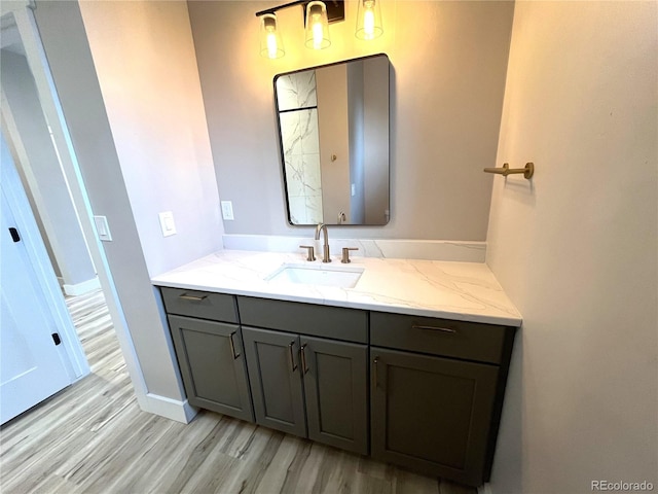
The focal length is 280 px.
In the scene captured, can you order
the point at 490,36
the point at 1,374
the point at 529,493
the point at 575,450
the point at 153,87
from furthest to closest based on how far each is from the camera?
the point at 1,374, the point at 153,87, the point at 490,36, the point at 529,493, the point at 575,450

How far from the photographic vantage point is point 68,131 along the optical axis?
128 cm

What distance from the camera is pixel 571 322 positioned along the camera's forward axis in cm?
65

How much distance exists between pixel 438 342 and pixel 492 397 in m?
0.28

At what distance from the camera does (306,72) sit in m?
1.44

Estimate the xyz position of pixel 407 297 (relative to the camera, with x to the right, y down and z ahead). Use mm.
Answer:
(304, 197, 1074)

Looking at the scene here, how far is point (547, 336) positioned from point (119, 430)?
7.13 feet

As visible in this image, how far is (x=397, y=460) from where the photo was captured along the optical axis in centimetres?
124

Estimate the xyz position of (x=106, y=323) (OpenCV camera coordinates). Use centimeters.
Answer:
(-222, 76, 276)

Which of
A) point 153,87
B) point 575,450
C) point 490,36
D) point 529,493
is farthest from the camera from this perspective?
point 153,87

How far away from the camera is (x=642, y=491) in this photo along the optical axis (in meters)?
0.44

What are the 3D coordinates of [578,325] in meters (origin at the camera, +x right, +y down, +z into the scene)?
(0.56, 0.18, 0.62)

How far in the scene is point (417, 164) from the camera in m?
1.39

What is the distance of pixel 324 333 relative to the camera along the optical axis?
1.17 metres

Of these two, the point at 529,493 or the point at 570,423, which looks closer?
the point at 570,423

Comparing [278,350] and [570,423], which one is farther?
[278,350]

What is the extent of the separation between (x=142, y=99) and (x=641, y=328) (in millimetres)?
1855

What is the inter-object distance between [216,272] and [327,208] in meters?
0.70

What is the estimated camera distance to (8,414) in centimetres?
170

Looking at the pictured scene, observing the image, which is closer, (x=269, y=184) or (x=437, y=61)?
(x=437, y=61)

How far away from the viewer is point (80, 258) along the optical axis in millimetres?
3332

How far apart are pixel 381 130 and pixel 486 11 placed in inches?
23.5
